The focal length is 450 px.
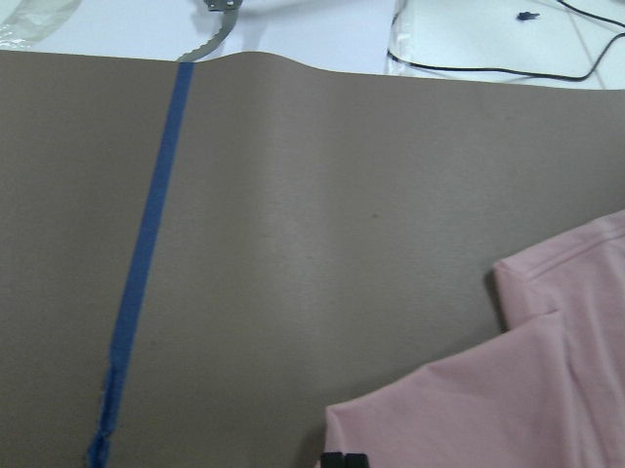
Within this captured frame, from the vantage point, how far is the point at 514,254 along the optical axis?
0.847ft

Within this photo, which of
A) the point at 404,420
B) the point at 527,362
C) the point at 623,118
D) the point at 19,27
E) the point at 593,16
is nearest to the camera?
the point at 404,420

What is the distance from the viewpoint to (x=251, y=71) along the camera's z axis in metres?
0.31

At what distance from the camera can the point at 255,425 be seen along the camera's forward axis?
20.2 centimetres

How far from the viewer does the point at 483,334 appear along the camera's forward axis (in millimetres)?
233

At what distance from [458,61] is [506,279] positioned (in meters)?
0.33

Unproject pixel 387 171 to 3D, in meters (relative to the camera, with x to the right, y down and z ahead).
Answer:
(0.046, -0.040, 0.280)

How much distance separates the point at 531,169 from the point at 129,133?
0.25 meters

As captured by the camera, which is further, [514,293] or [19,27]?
[19,27]

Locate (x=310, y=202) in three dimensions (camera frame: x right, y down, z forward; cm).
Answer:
(-0.2, -2.0, 26.3)

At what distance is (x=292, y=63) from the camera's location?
31.8 centimetres

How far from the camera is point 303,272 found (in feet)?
0.79

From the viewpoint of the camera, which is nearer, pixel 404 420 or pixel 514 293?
pixel 404 420

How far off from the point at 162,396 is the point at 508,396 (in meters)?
0.16

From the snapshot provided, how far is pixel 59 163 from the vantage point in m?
0.26

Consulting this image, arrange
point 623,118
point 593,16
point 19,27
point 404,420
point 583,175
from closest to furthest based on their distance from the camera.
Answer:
point 404,420 → point 583,175 → point 623,118 → point 19,27 → point 593,16

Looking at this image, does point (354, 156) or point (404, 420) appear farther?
point (354, 156)

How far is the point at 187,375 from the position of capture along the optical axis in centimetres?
20.9

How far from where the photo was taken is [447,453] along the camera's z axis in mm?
205

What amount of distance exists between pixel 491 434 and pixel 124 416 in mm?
167

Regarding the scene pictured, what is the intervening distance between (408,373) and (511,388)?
0.05 metres

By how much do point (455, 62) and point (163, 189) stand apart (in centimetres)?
37.4

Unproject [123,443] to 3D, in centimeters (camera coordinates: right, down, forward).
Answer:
(-8.1, 8.8, 19.3)
